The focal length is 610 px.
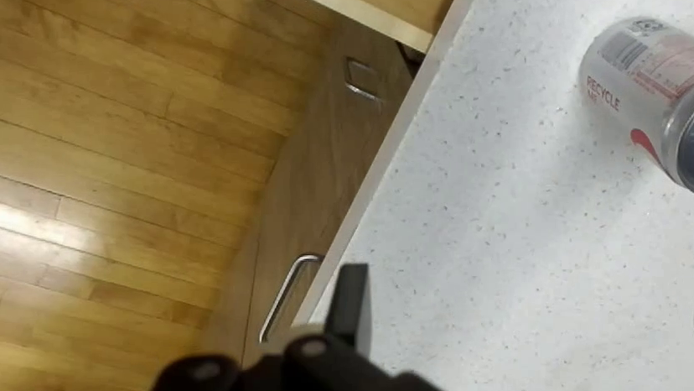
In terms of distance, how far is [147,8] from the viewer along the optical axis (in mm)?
1189

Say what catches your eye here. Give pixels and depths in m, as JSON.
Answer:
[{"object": "can", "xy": [648, 80], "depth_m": 0.265}]

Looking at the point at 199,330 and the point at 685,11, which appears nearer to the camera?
the point at 685,11

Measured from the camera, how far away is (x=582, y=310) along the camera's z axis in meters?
0.406

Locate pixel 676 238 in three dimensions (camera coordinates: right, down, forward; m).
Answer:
(0.218, 0.028, 0.385)

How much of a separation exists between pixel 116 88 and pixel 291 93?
33.4cm

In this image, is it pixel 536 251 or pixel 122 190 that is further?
pixel 122 190

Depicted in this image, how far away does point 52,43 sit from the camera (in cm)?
122.1

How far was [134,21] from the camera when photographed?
1202mm

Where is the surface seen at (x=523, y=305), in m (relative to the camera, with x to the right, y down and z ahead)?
(0.119, 0.075, 0.402)

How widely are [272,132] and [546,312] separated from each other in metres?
0.967

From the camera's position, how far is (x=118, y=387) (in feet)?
5.299

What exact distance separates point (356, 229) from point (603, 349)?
207 millimetres

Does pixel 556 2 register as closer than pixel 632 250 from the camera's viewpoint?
Yes

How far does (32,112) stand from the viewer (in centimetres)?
128.7

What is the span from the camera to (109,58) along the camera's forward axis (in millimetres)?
1235

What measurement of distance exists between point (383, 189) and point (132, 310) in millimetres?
1296

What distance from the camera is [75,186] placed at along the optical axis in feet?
4.475
